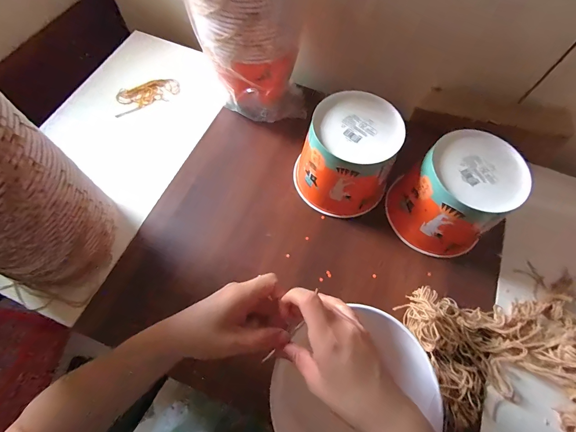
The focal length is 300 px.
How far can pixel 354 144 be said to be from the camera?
1.406 ft

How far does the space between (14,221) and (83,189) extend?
9.2 cm

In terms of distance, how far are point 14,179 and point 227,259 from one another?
26.3 centimetres

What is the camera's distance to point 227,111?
1.980ft

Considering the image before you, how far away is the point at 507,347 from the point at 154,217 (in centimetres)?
57.0

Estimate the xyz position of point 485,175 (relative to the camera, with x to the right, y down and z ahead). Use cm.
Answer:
(26.9, -5.5, 41.1)

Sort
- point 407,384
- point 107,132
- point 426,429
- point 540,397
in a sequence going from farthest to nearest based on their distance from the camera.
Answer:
point 107,132 > point 540,397 > point 407,384 > point 426,429

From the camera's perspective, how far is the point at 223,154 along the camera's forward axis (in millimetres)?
546

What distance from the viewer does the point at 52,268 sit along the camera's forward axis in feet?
1.309

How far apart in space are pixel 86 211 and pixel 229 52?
30.7 centimetres

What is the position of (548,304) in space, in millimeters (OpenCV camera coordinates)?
(399, 135, 462)

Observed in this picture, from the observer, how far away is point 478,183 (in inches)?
16.07

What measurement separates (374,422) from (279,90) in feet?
1.650

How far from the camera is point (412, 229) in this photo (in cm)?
47.5

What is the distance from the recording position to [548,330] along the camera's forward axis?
0.446 metres

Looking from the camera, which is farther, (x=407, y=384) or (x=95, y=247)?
(x=95, y=247)

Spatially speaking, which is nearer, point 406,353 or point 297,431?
point 406,353

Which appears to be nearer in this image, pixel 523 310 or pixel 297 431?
pixel 297 431

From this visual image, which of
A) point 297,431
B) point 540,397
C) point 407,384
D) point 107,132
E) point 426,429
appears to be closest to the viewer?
point 426,429

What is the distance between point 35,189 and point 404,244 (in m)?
0.503

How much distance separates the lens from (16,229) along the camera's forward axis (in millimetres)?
330

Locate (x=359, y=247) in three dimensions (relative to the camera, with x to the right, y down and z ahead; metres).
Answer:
(0.120, 0.052, 0.506)

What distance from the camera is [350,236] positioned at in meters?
0.513
